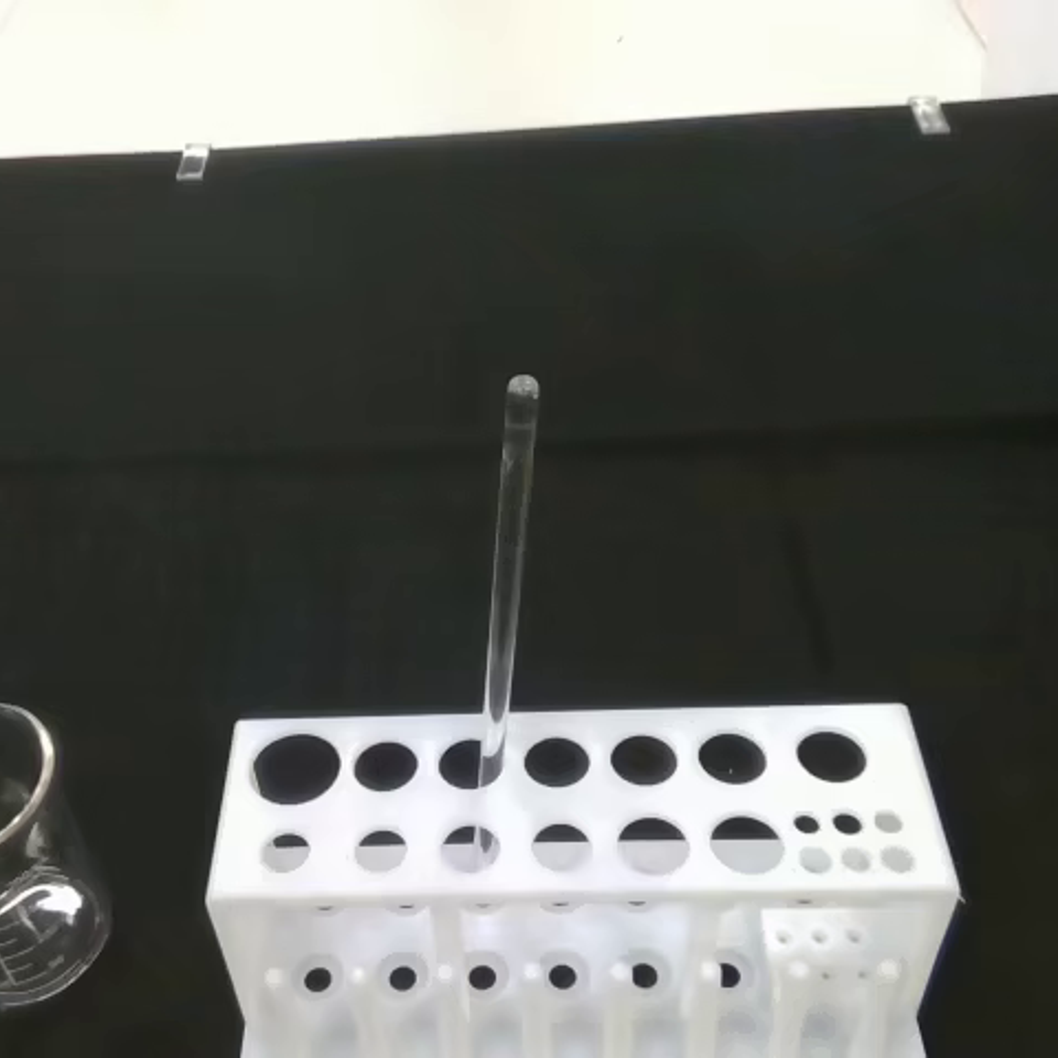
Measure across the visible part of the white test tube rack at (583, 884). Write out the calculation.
Actual size ≈ 22.7 cm
Opposite edges: (208, 880), (957, 880)
Size in pixels = 957 − 208 = 749 px
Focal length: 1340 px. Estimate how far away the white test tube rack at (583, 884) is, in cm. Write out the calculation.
Depth = focal length × actual size ÷ size in pixels = 1340 × 22.7 ÷ 749 = 40.6 cm
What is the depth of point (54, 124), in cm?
242.0
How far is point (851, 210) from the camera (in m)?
0.838
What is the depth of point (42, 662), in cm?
61.5
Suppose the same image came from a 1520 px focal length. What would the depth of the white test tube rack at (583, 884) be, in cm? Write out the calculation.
Depth = focal length × actual size ÷ size in pixels = 1520 × 22.7 ÷ 749 = 46.1 cm
